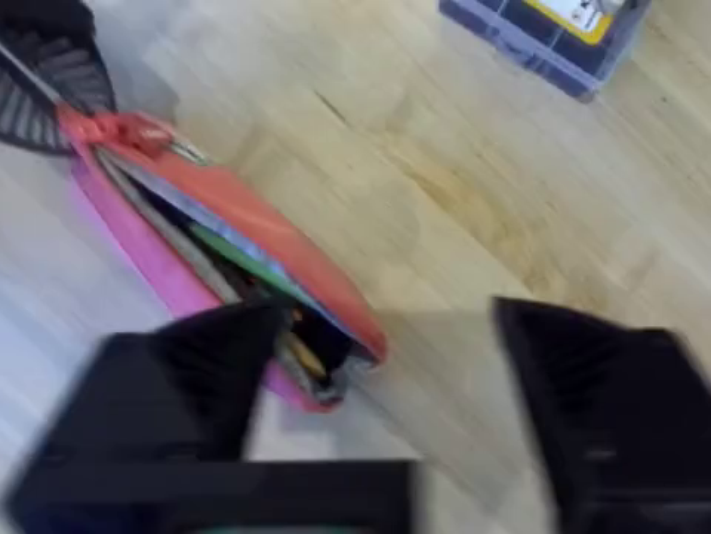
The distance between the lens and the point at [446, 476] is 37.3 cm.
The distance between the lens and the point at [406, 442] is 37.4 cm.
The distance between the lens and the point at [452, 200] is 38.4 cm.
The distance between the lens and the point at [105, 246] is 37.4 cm.
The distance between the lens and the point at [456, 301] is 38.0 cm.
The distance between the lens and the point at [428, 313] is 37.9 cm.
